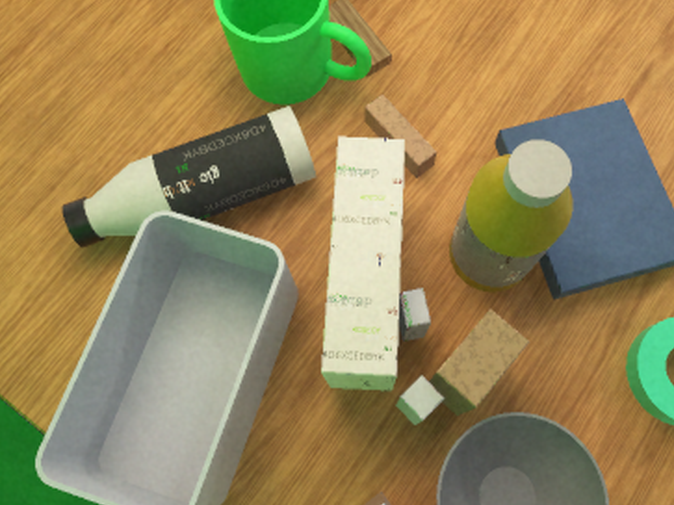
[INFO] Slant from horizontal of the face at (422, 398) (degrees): 1
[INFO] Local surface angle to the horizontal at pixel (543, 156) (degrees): 0
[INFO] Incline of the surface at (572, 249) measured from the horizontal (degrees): 0
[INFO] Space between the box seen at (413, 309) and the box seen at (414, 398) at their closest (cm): 2.9
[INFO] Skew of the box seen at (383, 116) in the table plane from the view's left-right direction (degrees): 52
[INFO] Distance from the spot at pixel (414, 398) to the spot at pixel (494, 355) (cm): 4.8
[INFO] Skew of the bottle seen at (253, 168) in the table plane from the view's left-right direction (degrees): 22
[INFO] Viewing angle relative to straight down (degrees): 17
